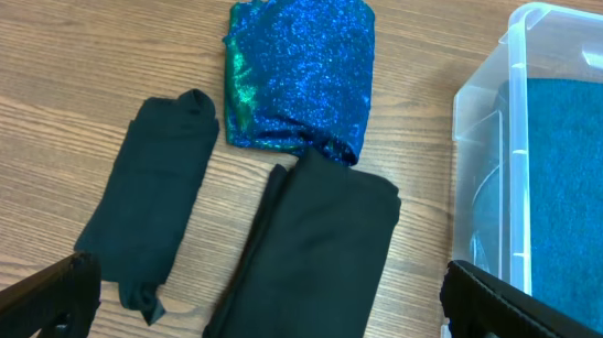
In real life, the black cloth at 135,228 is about 19 cm long.
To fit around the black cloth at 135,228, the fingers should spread 9 cm.
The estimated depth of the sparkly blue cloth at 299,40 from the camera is 38 cm.
